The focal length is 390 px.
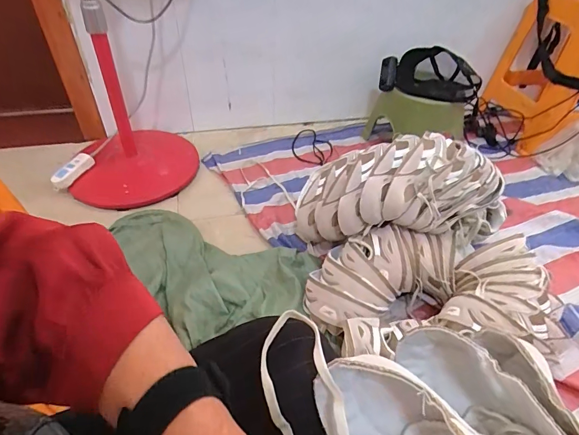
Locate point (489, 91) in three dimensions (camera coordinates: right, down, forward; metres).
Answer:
(0.817, -0.512, 1.579)

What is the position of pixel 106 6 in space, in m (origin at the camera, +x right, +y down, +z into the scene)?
(-0.615, -0.708, 1.299)

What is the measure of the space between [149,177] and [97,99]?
0.461 meters

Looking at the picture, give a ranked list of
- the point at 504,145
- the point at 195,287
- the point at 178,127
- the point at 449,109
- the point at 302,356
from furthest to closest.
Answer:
the point at 178,127 > the point at 504,145 > the point at 449,109 > the point at 195,287 > the point at 302,356

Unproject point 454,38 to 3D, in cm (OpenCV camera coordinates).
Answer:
(65.2, -71.0, 153.4)

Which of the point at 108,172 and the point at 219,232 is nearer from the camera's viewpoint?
the point at 219,232

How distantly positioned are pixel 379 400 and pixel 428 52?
1128mm

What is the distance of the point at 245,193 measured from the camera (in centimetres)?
125.3

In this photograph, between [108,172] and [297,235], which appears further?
[108,172]

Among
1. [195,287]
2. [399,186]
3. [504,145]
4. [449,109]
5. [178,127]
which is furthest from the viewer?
[178,127]

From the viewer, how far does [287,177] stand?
133.9 centimetres

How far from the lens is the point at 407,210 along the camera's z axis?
0.777m

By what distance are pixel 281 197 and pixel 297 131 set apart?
0.421 m

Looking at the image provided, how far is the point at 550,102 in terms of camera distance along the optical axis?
1.244m

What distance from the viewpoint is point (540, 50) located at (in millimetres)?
1389

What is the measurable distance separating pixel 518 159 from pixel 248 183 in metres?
0.917

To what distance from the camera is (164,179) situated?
138.5 centimetres

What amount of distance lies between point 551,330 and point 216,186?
0.966 m

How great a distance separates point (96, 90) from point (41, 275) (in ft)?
5.071

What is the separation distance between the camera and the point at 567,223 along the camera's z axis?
1.098 metres

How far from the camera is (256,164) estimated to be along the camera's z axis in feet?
4.572

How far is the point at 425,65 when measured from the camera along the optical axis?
1191 millimetres

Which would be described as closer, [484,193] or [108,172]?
[484,193]
